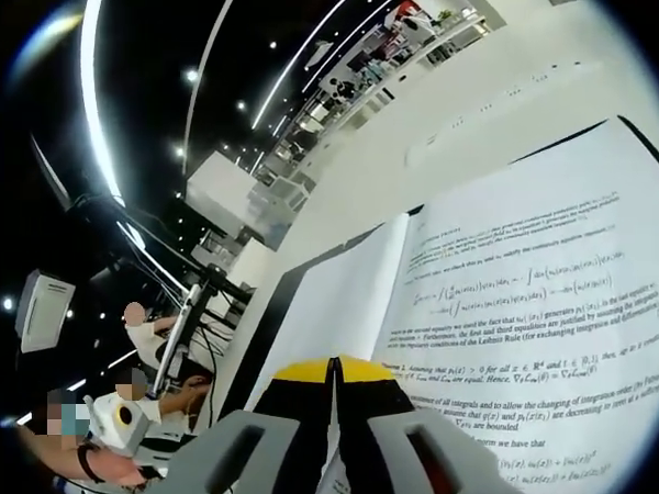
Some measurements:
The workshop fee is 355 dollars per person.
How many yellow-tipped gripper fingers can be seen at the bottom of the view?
There are two yellow-tipped gripper fingers.
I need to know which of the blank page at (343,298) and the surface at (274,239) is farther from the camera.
the surface at (274,239)
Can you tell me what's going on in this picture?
A gripper with yellow and black tips is held over an open book or bound document with pages of mathematical text on a pale table, in a large room with a dark ceiling, strip lights, and people and equipment in the background.
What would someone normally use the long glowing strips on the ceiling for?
They are normally used to light up a room.
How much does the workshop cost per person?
355 dollars
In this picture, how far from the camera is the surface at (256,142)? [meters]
4.60 metres
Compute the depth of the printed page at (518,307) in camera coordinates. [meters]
0.07 metres
